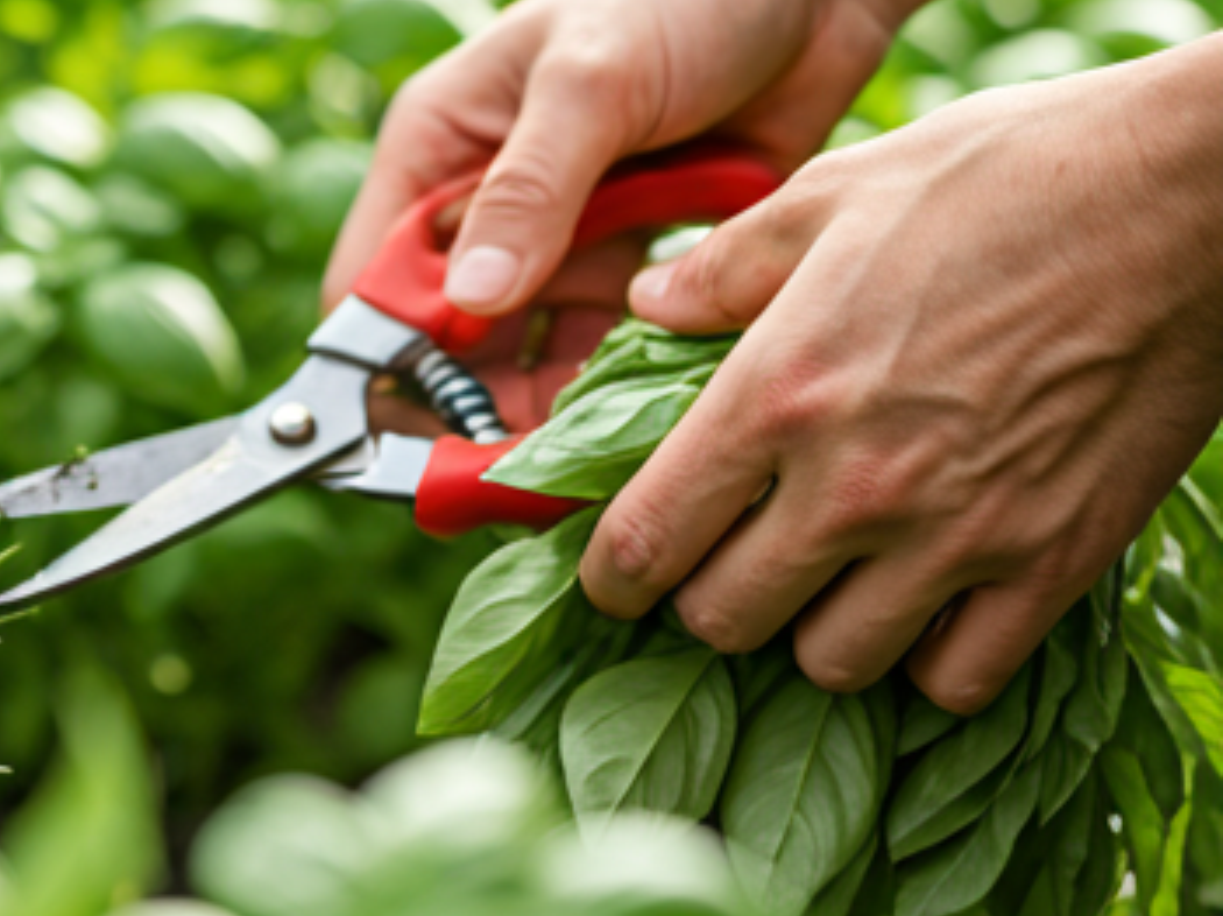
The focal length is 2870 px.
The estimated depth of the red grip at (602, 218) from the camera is 66.7 centimeters.
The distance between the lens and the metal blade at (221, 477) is 60.3 centimeters.
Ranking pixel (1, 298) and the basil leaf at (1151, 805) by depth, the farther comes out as pixel (1, 298).
